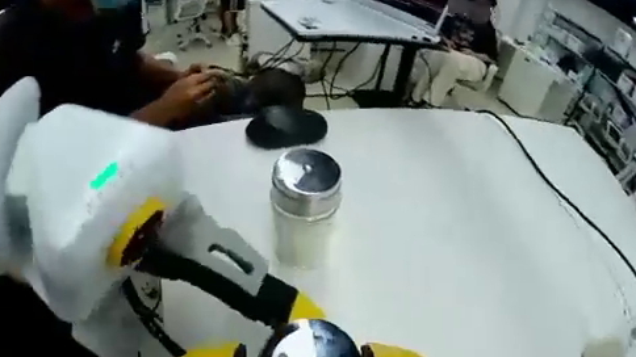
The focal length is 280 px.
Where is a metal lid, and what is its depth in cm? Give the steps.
Location: (304, 176)
Edge pixels: (272, 180), (340, 184)
Apparent span = sqrt((340 - 272)^2 + (184 - 180)^2) = 68 px
True span ≈ 4.2 cm
Depth = focal length * true span / apparent span = 280 * 4.2 / 68 = 17.3 cm
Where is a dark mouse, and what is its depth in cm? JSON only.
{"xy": [277, 127], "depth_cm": 31.7}
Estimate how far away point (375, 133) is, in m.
0.36
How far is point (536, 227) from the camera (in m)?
0.27
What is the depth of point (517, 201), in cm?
30.0
